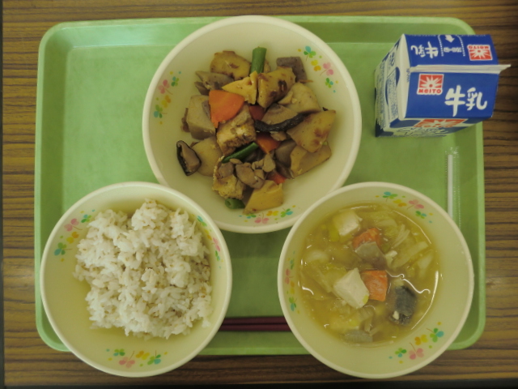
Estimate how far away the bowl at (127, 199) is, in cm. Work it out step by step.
Endpoints: (135, 182), (135, 377)
True span ≈ 15.1 cm
Apparent span = 377 − 182 = 195 px
Focal length ≈ 390 px
Depth = focal length × true span ÷ apparent span = 390 × 15.1 ÷ 195 = 30.2 cm
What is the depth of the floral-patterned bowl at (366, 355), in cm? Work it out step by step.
Endpoints: (375, 181), (375, 379)
True span ≈ 15.1 cm
Apparent span = 379 − 181 = 198 px
Depth = focal length × true span ÷ apparent span = 390 × 15.1 ÷ 198 = 29.7 cm
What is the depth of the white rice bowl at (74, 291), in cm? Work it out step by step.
Endpoints: (136, 182), (136, 377)
True span ≈ 15.1 cm
Apparent span = 377 − 182 = 195 px
Depth = focal length × true span ÷ apparent span = 390 × 15.1 ÷ 195 = 30.2 cm
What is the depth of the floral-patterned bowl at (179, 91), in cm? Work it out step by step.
Endpoints: (142, 124), (361, 124)
True span ≈ 17.5 cm
Apparent span = 361 − 142 = 219 px
Depth = focal length × true span ÷ apparent span = 390 × 17.5 ÷ 219 = 31.2 cm
